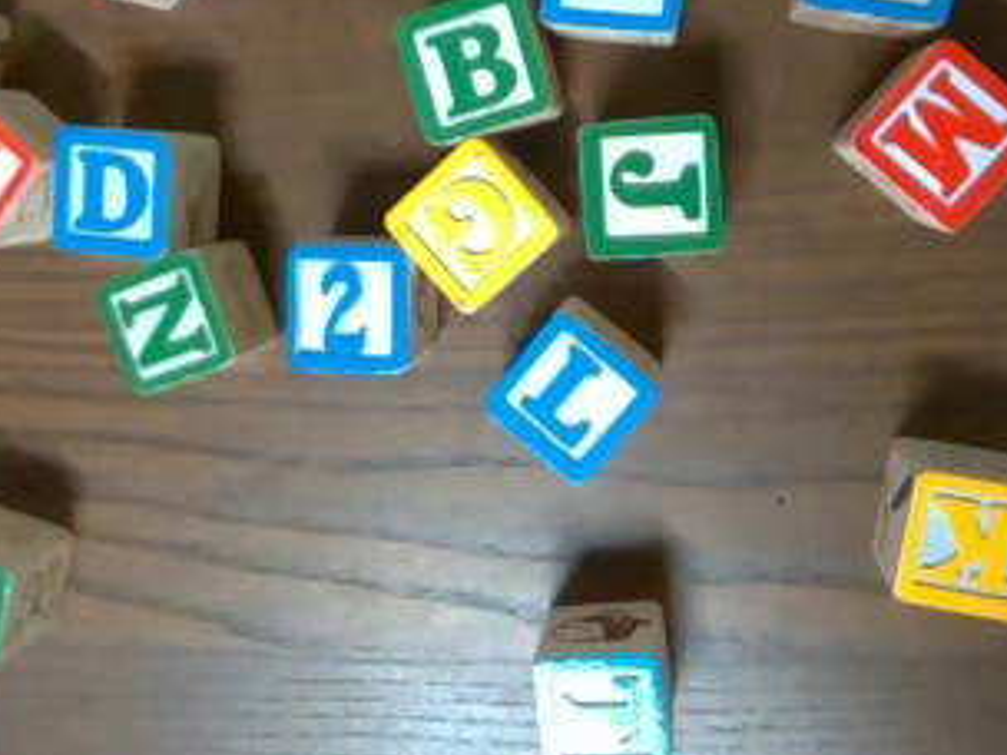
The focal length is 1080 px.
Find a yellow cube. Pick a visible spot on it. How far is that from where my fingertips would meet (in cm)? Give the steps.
Where the fingertips would meet: at (490, 677), depth ≈ 9.5 cm
Yellow cube: at (478, 223), depth ≈ 24.5 cm
Forward = object depth - fingertip depth = 24.5 - 9.5 = 15.0 cm
Right of the fingertips ≈ -0.3 cm
Down from the fingertips ≈ -4.8 cm
Total distance = √(forward² + right² + down²) = √(15.0² + (-0.3)² + (-4.8)²) = 15.8 cm
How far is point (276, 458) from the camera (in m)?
0.293
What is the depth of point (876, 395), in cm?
26.3
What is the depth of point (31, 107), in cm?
28.2
